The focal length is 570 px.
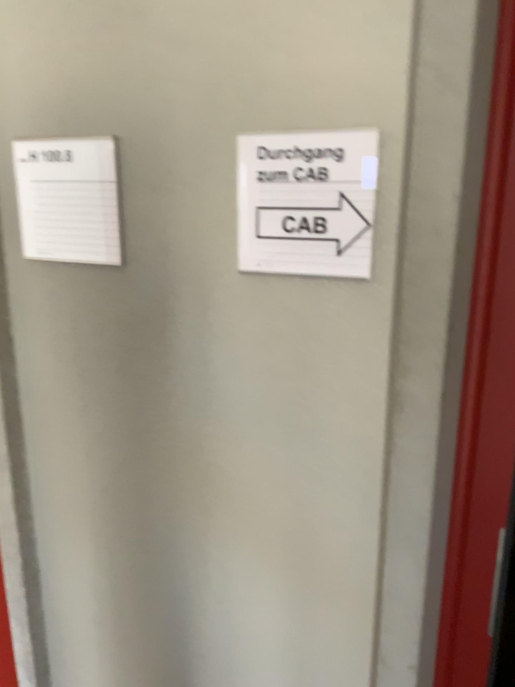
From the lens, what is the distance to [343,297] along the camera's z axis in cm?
87

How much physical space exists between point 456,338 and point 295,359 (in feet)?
0.82

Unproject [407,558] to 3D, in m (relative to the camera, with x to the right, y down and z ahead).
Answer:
(0.24, 0.35, 0.89)

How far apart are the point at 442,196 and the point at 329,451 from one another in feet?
1.43

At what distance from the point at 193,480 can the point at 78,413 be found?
268 mm

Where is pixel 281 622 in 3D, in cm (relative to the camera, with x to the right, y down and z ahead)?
(5, 53, 105)

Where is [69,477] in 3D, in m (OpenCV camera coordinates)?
(-0.38, 0.29, 1.16)

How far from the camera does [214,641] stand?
44.2 inches

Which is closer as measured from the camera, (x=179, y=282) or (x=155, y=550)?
(x=179, y=282)

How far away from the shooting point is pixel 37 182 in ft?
3.35

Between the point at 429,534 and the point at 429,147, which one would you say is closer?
the point at 429,147

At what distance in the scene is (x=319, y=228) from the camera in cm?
85

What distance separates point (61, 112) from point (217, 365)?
1.67 feet

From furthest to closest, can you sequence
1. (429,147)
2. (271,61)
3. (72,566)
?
(72,566), (271,61), (429,147)

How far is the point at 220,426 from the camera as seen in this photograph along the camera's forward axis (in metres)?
1.00

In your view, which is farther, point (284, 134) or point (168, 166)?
point (168, 166)

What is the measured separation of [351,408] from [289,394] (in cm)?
10

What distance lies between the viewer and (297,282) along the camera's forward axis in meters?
0.89

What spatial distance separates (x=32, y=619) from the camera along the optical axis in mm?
1277

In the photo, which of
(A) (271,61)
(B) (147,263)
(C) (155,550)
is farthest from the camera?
(C) (155,550)

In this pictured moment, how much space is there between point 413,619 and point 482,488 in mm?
240

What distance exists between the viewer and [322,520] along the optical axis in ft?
3.19

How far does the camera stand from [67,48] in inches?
37.0
